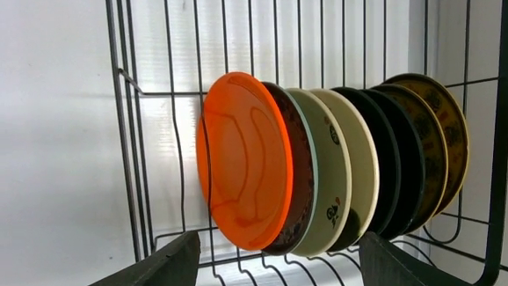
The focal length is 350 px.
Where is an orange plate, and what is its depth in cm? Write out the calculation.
Position in the image: (245, 132)
Opposite edges: (244, 73), (244, 248)
Size in the image = 248 - 73 = 175 px
Real size: about 14.1 cm
Distance from the camera = focal length * real size / size in the image = 350 * 14.1 / 175 = 28.2 cm
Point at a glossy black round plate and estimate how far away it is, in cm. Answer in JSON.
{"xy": [413, 169], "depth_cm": 27.3}
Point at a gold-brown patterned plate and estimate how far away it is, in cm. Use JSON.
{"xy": [446, 108], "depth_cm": 30.4}
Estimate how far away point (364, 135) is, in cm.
26.0
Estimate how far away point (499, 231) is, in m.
0.308
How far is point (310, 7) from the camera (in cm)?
36.9
